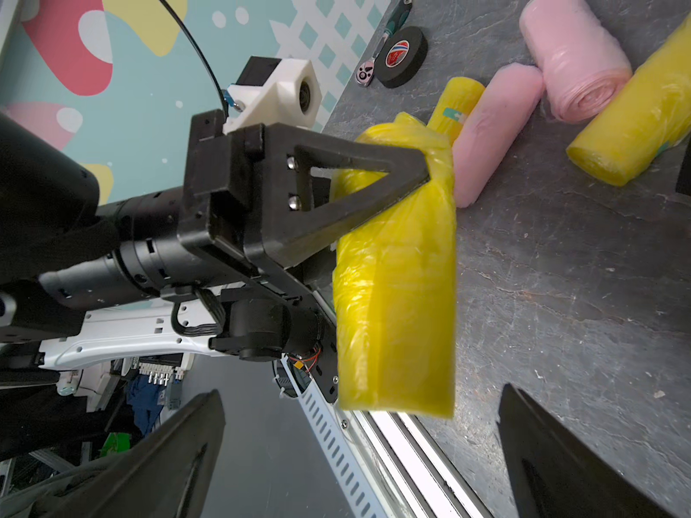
- Estimate how much forward motion is left before the fingertips come level with the yellow roll located at (396, 292). Round it.
- 3 cm
- Across and up/down, how far is the yellow roll located at (396, 292) from where the TCP is pointing? Round it.
- right: 2 cm, up: 2 cm
